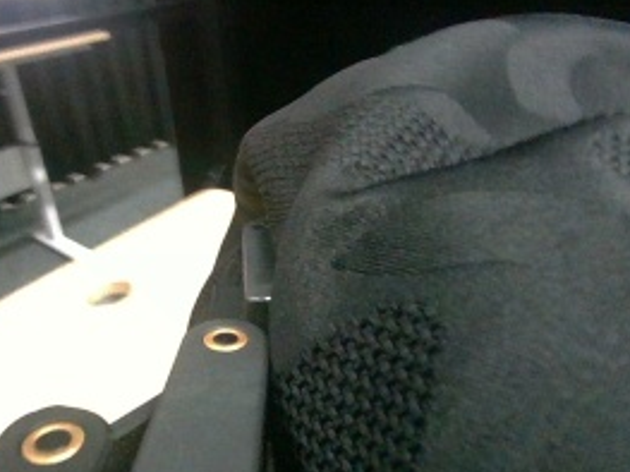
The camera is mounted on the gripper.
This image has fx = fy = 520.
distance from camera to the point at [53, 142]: 2.150 meters
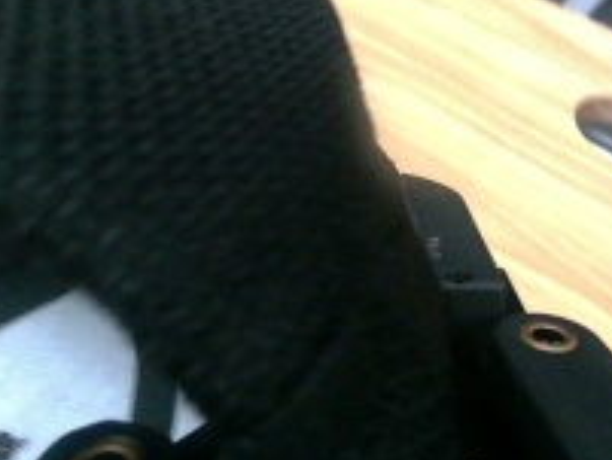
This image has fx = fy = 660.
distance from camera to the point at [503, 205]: 0.292 meters
